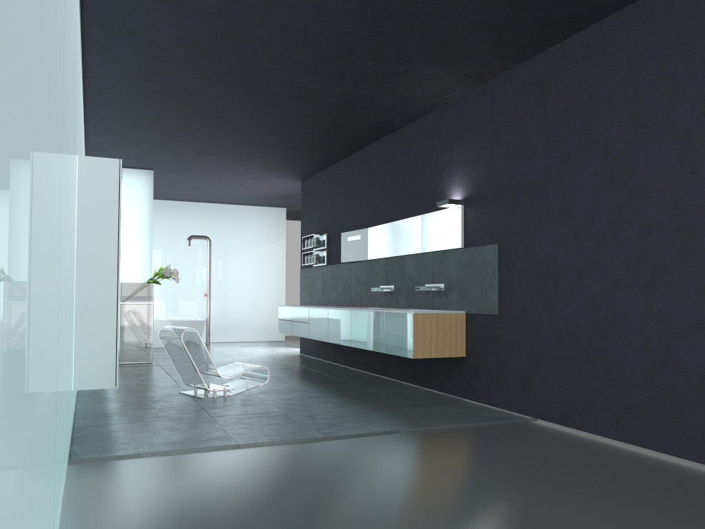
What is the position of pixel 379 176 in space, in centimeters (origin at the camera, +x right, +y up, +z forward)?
(43, 163, 984)

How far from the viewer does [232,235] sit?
16.7 metres

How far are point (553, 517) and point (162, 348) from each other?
12529mm

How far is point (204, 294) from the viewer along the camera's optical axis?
1638 centimetres

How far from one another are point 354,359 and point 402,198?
312 centimetres

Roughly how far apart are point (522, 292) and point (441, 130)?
8.89 ft

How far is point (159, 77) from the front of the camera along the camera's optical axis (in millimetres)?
7099

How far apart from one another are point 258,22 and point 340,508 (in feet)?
14.2

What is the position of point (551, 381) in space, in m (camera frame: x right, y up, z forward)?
(1.99, -1.04, 6.09)

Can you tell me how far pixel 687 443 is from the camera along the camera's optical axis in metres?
4.70

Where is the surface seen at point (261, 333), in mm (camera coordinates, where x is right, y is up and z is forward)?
(-2516, -1534, 16965)

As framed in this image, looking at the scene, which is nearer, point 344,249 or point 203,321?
point 344,249

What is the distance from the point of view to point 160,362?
11.5 m

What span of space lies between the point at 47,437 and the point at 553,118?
5459 mm

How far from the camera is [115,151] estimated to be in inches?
424

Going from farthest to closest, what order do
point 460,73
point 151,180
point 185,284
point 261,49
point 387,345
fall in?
point 185,284 → point 151,180 → point 387,345 → point 460,73 → point 261,49

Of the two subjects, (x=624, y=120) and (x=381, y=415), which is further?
(x=381, y=415)

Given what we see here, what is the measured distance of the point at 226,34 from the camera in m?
5.91

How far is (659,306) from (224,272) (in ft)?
43.0

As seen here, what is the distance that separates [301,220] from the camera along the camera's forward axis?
13412 millimetres

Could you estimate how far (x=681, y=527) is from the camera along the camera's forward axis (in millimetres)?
3384

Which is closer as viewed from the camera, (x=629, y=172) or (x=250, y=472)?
(x=250, y=472)

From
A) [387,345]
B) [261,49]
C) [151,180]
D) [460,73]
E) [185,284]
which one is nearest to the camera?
[261,49]
